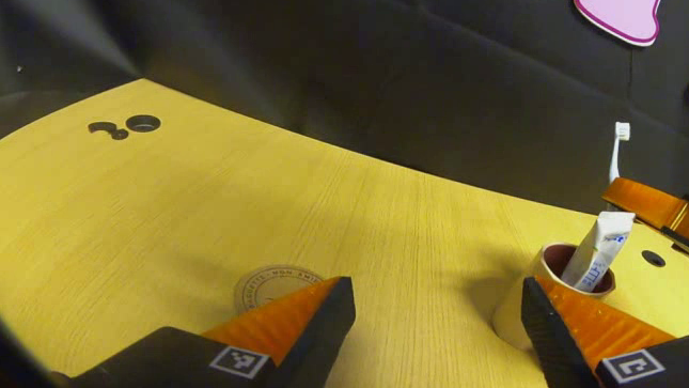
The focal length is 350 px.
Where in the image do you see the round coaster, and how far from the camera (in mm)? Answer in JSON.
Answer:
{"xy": [273, 284], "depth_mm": 284}

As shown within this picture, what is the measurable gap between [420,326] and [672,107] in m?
0.510

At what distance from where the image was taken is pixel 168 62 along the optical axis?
0.485 m

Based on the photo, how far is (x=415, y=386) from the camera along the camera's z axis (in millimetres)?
217

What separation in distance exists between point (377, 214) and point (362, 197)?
3.6 centimetres

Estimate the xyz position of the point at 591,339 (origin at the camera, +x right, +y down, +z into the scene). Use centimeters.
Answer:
(7.6, 6.2, 8.5)

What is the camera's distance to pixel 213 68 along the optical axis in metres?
0.474

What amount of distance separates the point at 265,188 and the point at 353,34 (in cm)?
23.7

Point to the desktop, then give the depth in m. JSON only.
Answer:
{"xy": [188, 211], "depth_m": 0.327}

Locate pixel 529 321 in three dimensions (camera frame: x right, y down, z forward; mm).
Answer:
(76, 70, 129)

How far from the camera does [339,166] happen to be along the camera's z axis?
0.475 meters

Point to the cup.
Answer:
[516,313]

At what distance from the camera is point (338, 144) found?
51.8cm

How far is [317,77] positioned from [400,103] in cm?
12.1

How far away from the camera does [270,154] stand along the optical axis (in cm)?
45.5

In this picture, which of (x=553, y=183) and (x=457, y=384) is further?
(x=553, y=183)

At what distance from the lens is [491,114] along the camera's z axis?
0.417 m

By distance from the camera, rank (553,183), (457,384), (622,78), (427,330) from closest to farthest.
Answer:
(457,384)
(427,330)
(622,78)
(553,183)

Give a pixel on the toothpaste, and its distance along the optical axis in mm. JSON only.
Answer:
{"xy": [599, 252], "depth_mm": 187}

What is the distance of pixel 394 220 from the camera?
39.9cm

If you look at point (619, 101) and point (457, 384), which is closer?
point (457, 384)
